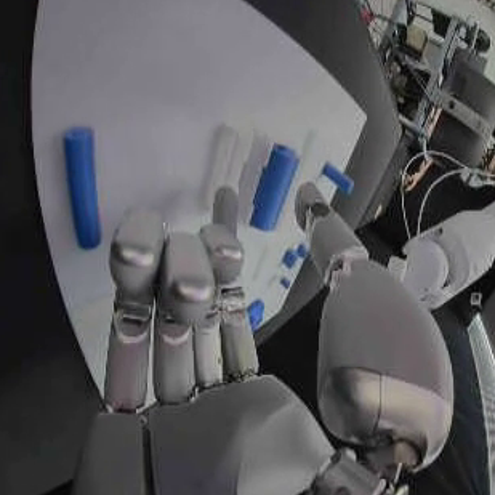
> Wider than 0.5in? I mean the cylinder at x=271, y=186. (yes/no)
Yes
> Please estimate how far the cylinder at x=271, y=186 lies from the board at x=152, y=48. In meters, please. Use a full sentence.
The estimated distance from the board at x=152, y=48 to the cylinder at x=271, y=186 is 0.120m.
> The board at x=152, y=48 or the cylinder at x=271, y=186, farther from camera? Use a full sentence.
Checking the board at x=152, y=48 against the cylinder at x=271, y=186, the farther from the camera turns out to be the cylinder.
